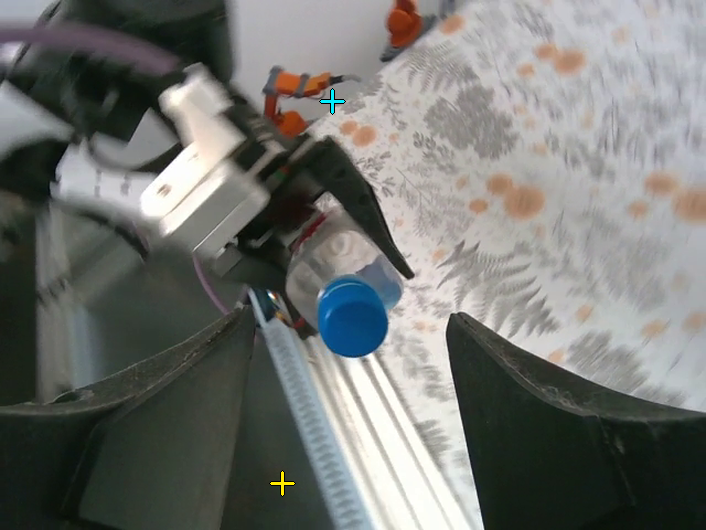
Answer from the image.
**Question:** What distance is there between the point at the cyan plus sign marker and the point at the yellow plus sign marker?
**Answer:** 653 mm

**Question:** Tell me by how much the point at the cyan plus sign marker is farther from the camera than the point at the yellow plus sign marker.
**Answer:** 299 mm

